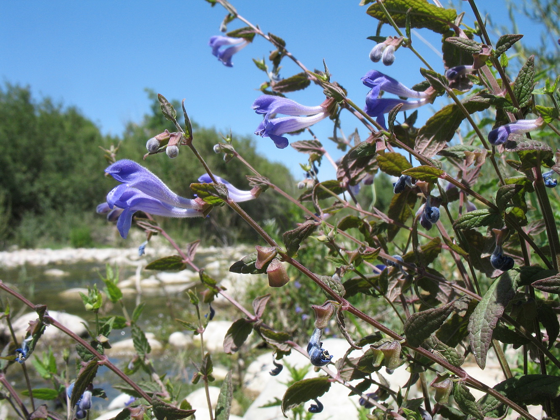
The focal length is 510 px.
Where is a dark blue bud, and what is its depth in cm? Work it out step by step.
Position in the image: (317, 350)
Endpoints: (314, 330), (321, 366)
Size in pixels = sqrt((321 - 314)^2 + (366 - 330)^2) = 37 px
Real size ≈ 1.0 cm
Depth = focal length * real size / size in pixels = 510 * 1.0 / 37 = 13.8 cm
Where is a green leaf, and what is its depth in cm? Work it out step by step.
Position in the image: (490, 313)
Endpoints: (475, 358), (511, 270)
Size in pixels = sqrt((511 - 475)^2 + (358 - 270)^2) = 95 px
Real size ≈ 2.6 cm
Depth = focal length * real size / size in pixels = 510 * 2.6 / 95 = 14.0 cm
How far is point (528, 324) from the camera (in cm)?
15.9
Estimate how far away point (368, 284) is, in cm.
17.4
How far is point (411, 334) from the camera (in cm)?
13.4
